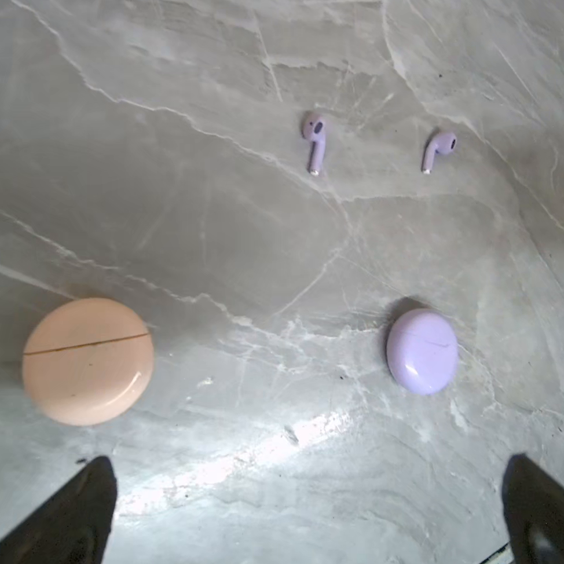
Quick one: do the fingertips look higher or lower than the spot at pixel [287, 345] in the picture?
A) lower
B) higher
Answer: A
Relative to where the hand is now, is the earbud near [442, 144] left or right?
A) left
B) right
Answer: B
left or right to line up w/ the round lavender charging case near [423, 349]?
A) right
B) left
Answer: A
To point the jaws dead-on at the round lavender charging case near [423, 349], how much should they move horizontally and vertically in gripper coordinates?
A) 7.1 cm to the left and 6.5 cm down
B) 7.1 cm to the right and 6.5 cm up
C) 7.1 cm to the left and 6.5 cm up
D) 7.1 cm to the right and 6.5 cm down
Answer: D
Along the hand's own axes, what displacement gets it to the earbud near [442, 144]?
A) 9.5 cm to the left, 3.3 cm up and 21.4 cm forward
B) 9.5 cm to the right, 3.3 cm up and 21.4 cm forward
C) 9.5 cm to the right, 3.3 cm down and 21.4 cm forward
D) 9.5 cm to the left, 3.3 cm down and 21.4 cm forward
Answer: B
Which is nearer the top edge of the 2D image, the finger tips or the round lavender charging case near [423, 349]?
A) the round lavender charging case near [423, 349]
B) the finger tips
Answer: A
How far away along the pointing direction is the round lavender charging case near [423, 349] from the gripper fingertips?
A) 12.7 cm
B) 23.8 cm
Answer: A
